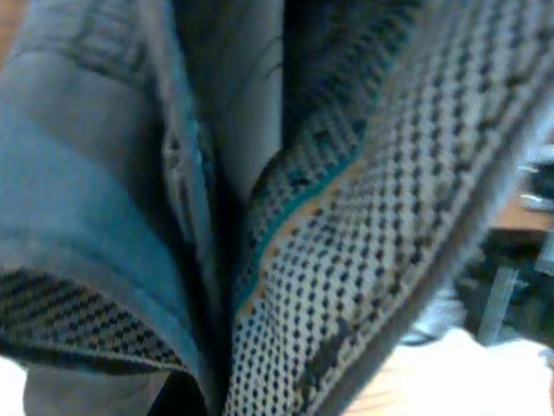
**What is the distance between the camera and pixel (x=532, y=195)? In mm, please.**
Maybe 343mm.

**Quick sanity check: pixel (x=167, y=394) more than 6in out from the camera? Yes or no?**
no

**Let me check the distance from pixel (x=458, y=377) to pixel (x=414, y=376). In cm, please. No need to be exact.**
About 6cm apart.

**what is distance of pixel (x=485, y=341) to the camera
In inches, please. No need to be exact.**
Approximately 14in.

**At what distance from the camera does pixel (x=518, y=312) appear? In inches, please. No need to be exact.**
Maybe 13in.

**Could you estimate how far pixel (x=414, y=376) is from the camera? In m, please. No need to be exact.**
0.47m.

